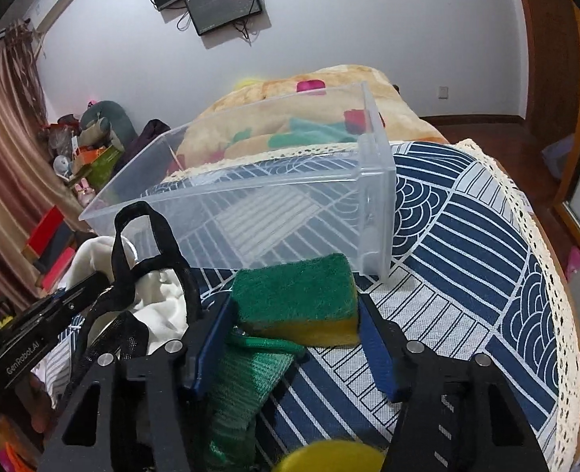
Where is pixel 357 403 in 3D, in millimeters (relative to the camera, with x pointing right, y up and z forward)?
(31, -78, 92)

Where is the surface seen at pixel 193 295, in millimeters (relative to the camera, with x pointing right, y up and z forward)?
(-47, -29, 110)

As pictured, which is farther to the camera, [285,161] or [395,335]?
[285,161]

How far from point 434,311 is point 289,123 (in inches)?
8.60

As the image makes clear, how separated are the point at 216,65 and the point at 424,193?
151.9 cm

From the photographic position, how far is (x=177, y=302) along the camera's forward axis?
112 millimetres

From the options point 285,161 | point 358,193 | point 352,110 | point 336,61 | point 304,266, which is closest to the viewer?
point 358,193

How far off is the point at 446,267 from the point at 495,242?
0.133 feet

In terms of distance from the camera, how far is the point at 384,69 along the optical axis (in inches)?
45.88

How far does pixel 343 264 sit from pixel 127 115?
1.925 meters

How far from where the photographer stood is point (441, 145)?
0.669 feet

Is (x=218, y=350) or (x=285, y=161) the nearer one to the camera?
(x=218, y=350)

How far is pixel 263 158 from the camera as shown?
0.955ft

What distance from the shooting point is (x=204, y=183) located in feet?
0.918

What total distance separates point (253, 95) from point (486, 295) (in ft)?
2.510

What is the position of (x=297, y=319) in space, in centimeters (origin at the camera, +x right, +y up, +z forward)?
(0.3, -3.6, 10.1)

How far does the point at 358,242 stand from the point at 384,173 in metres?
0.043

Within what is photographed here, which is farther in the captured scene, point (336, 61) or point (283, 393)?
point (336, 61)

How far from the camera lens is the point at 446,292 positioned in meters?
0.114

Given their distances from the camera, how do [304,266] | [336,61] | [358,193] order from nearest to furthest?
[358,193]
[304,266]
[336,61]

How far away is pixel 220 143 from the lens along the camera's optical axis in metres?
0.278

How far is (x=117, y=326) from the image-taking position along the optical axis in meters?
0.081

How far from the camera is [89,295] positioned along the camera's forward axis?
4.73 inches
